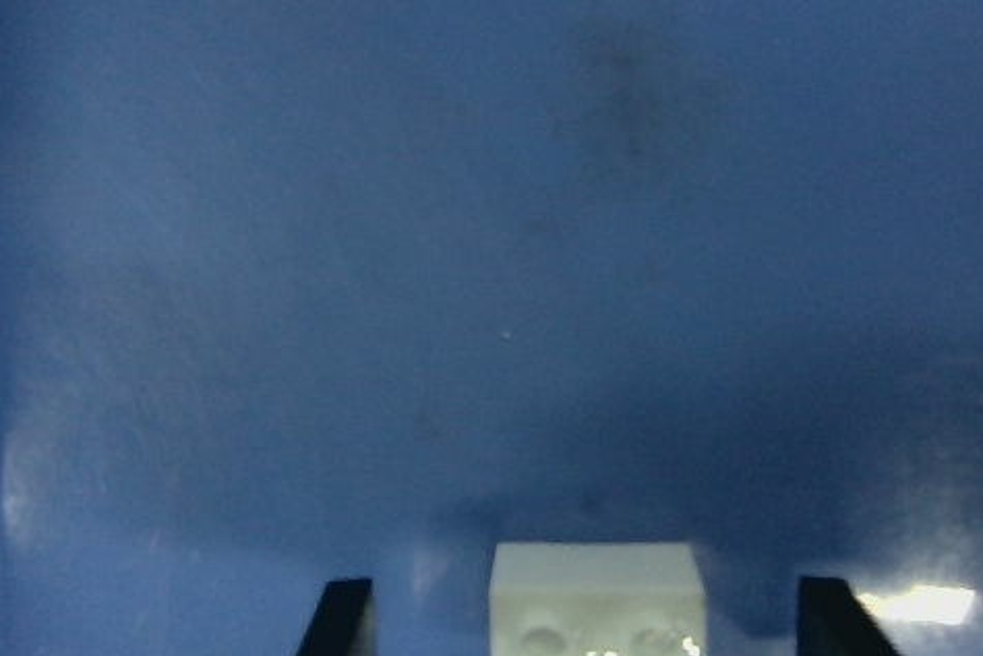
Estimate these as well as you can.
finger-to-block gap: 1.6 cm
